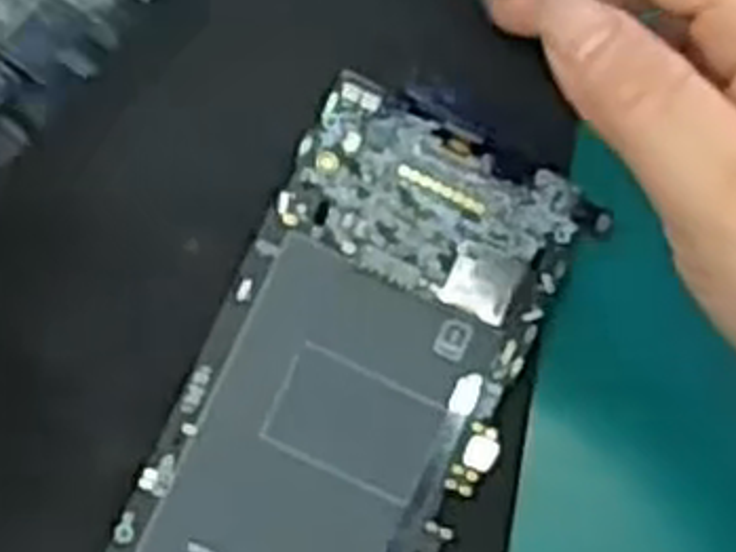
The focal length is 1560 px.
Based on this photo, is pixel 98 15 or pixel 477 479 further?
pixel 477 479

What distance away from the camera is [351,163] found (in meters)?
0.385

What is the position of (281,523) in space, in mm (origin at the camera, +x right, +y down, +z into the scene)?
(-21, 60, 377)

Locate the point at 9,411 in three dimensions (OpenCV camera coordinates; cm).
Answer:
(-8.7, 3.3, 37.6)

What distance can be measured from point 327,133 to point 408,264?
3.8cm

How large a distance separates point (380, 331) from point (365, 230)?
2.5 cm

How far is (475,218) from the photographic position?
389mm

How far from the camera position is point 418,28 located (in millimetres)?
408

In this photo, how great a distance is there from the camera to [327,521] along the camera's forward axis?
379 mm

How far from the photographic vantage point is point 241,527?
375 mm

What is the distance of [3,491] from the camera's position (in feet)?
1.225

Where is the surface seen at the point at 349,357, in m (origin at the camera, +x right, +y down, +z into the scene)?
(-0.005, 0.020, 0.382)

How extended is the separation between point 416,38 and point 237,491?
0.126m

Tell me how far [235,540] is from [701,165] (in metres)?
0.151

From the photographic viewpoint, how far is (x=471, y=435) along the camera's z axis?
1.267 feet

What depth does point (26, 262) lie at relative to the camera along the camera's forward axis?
378 millimetres

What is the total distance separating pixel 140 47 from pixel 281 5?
3.8 cm

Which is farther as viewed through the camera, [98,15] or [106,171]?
[106,171]

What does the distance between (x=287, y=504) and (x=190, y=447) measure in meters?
0.027

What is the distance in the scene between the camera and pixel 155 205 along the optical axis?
38.5cm

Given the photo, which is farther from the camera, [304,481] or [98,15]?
[304,481]
